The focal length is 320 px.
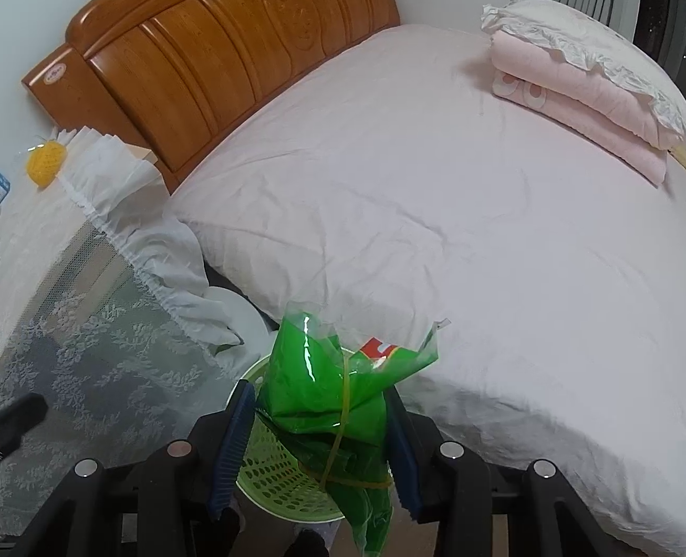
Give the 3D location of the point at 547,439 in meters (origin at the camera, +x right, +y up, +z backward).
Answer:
(0.337, -0.245, -0.398)

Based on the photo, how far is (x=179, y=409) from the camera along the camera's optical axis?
479mm

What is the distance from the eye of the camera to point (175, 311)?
1.241 ft

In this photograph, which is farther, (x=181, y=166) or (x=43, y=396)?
(x=181, y=166)

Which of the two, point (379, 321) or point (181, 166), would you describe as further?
point (181, 166)

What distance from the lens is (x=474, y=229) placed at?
0.579 m

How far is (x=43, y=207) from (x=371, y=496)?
0.526 m

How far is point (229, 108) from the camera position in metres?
0.777

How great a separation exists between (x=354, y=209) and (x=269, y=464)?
0.503 m

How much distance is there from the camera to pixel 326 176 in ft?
2.217

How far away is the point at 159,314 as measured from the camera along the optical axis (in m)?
0.368

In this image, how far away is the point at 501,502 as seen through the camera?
2.35 inches

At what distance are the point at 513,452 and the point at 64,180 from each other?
836mm

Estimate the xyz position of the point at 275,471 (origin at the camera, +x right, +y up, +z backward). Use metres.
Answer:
(-0.115, -0.342, -0.494)

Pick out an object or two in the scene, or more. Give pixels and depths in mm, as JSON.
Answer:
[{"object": "crumpled green plastic wrapper", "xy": [325, 387], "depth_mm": 95}]

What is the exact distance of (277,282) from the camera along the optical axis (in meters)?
0.582

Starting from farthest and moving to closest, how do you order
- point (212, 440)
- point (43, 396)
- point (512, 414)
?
point (512, 414) → point (43, 396) → point (212, 440)

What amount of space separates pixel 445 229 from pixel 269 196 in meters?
0.365
